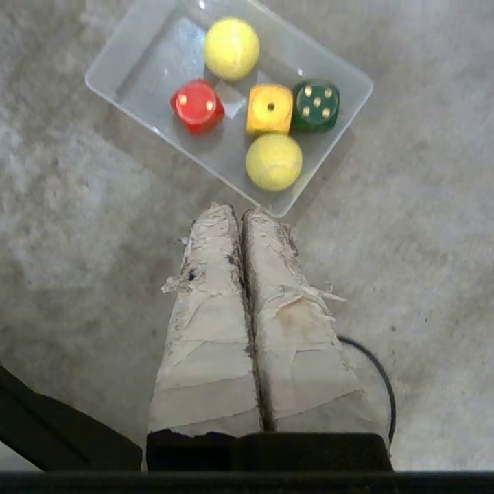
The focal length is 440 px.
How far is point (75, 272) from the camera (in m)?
0.568
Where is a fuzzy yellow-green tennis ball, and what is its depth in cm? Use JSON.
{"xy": [230, 38], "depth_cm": 48.5}
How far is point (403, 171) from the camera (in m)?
0.542
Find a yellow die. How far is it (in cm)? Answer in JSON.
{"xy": [270, 98], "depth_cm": 49.4}
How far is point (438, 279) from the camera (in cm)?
54.7
